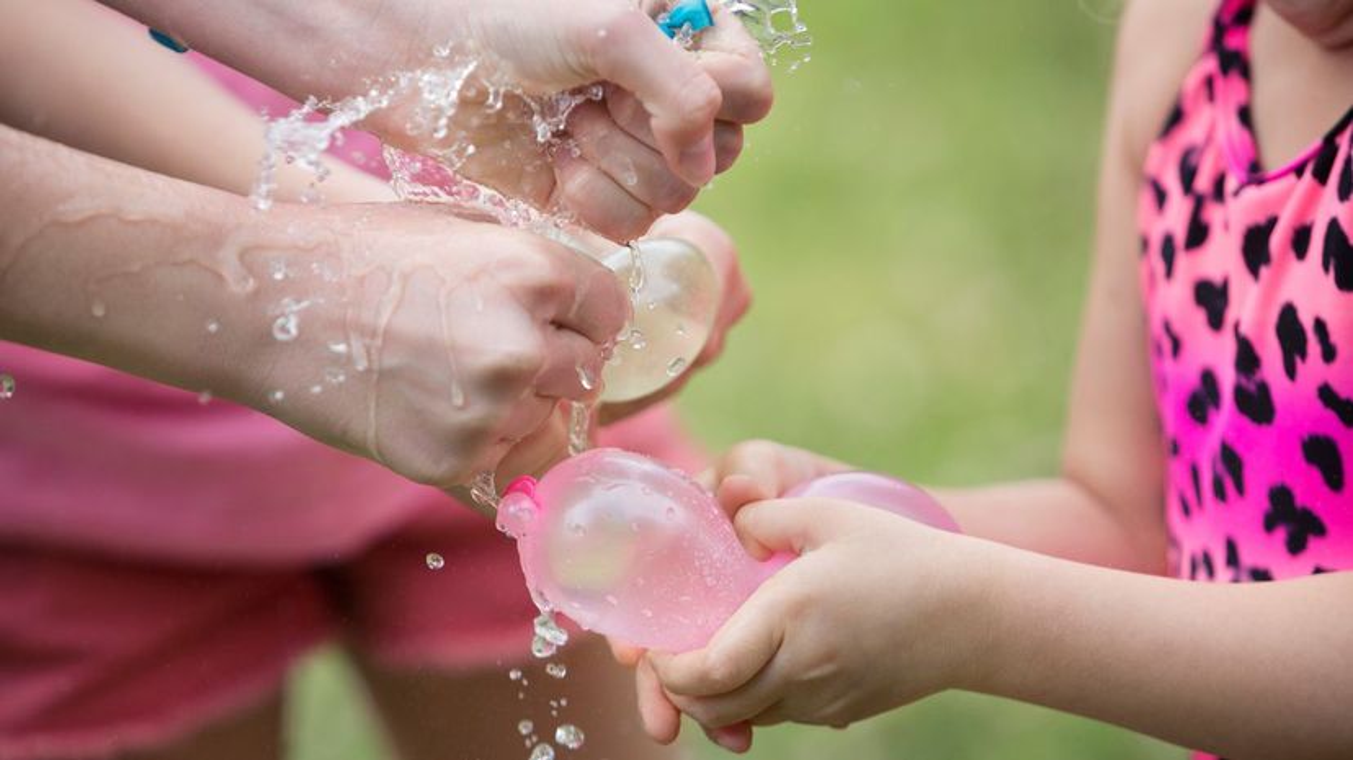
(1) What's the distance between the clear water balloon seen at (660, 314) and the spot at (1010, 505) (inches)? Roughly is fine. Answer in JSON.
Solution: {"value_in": 7}
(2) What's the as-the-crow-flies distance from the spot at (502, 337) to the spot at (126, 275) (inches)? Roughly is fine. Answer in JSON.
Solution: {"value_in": 4}
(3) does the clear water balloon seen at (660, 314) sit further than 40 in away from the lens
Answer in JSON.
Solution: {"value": false}
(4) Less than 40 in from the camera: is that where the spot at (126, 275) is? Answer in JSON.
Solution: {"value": true}
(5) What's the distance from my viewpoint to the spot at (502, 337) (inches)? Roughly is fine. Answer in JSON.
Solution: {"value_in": 27}
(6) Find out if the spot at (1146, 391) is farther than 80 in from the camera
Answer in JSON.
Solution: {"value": false}
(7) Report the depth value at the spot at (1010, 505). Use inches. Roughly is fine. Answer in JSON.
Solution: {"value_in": 35}
